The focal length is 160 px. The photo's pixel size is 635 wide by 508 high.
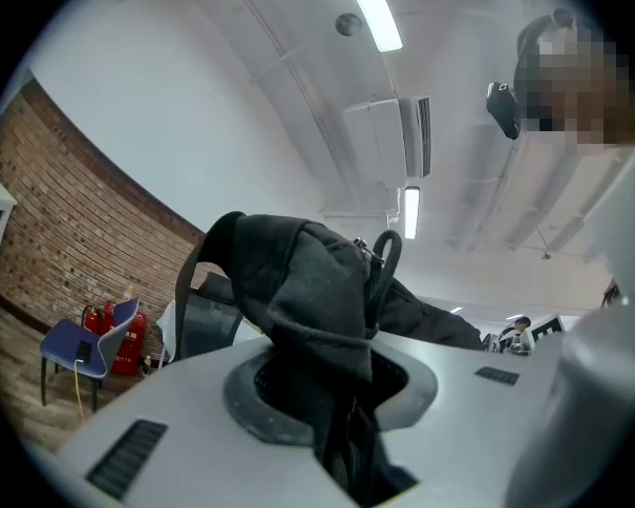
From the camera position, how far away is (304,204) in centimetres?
221.3

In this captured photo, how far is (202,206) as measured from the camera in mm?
1125

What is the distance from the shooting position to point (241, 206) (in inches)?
56.61

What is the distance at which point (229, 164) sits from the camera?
1227mm

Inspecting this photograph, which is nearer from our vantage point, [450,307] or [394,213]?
[394,213]

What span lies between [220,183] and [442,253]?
3.996 metres

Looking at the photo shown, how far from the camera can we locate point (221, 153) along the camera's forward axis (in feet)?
3.753

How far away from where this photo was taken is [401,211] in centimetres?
219.9

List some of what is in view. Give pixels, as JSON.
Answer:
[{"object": "bag", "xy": [302, 289]}]

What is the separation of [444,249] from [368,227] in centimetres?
176.1

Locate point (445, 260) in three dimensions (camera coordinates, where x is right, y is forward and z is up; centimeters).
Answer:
(285.3, 294.4, -16.3)

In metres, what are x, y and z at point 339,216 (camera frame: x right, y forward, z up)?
(0.363, 2.552, 0.618)

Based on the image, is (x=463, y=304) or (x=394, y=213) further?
(x=463, y=304)

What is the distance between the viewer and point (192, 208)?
106.3cm

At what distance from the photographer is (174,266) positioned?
1.095m

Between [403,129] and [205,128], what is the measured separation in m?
1.734

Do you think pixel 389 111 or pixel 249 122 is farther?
pixel 249 122

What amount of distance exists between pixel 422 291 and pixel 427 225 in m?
1.456
